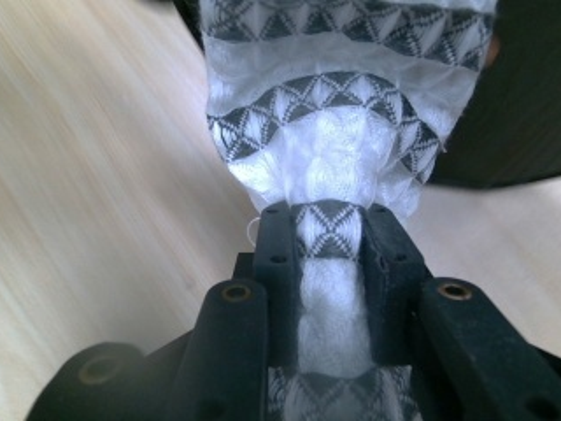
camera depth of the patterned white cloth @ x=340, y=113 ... 0.09 metres
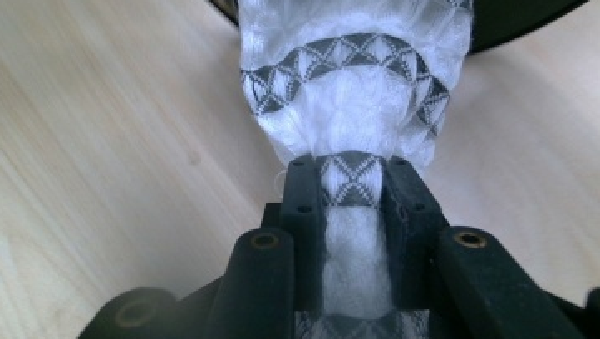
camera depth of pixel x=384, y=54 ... 0.09 metres
